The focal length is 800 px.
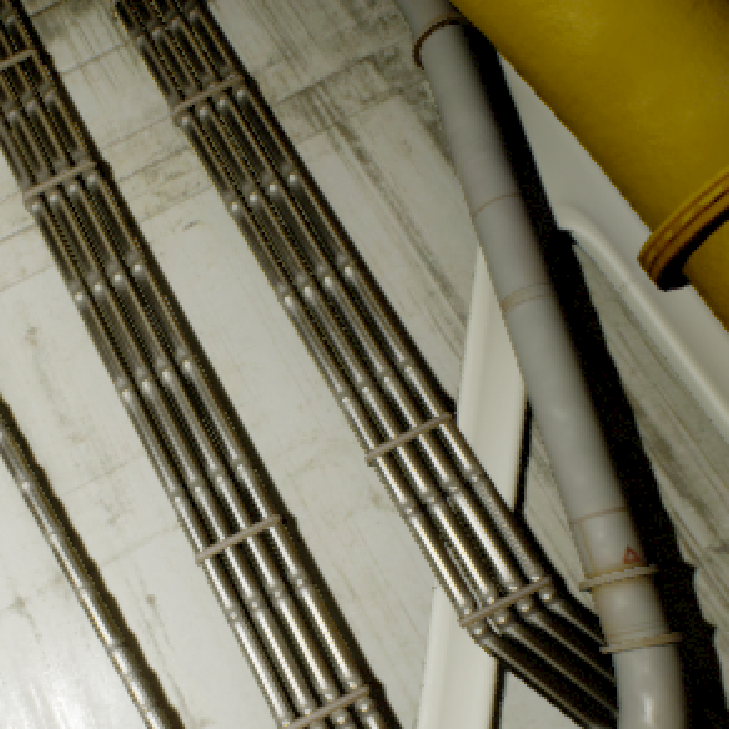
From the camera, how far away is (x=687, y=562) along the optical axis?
3.72 meters

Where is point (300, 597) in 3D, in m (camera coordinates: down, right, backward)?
(1.04, -0.28, -3.42)

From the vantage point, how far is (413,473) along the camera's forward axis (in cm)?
367

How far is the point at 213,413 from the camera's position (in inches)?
147

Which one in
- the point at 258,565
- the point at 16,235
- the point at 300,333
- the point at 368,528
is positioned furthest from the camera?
the point at 16,235

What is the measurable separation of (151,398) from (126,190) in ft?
4.21

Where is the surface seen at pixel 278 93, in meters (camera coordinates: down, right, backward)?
(-1.45, -0.51, -4.64)

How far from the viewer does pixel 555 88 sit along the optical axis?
385cm

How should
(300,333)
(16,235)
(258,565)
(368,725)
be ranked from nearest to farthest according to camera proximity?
(368,725) → (258,565) → (300,333) → (16,235)

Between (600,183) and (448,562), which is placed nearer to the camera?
(448,562)

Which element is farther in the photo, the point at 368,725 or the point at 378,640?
the point at 378,640

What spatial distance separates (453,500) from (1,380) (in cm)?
233

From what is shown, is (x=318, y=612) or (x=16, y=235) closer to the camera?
(x=318, y=612)

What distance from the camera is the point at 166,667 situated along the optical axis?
133 inches

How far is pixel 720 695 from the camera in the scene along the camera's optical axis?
3.50 meters

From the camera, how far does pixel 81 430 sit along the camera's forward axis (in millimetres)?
3810

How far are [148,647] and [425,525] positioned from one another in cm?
138

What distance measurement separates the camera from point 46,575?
3.51 metres

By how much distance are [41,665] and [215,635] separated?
0.83 m

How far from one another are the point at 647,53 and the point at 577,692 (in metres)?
2.57

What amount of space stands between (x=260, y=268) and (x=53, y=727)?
2.42 meters

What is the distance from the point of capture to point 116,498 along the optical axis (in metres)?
3.68

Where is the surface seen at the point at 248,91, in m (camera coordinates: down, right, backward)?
(-1.41, -0.65, -4.46)
